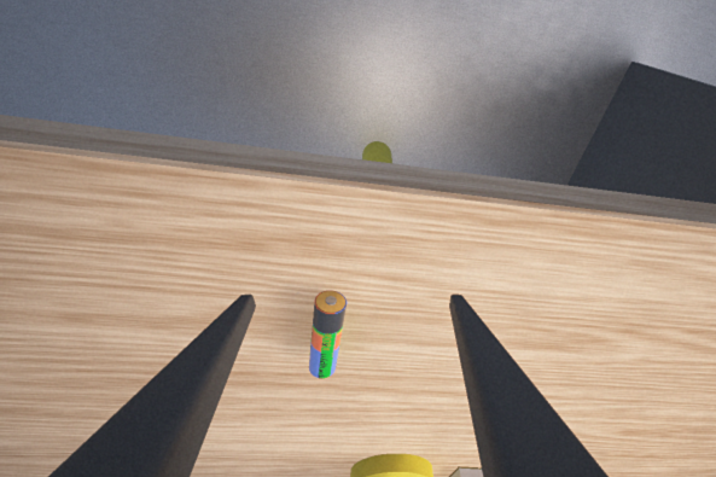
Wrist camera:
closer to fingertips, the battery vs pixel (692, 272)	battery
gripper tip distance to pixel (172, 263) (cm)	13.0
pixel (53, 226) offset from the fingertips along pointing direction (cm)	6.4
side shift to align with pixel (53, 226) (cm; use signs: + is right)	-15.2
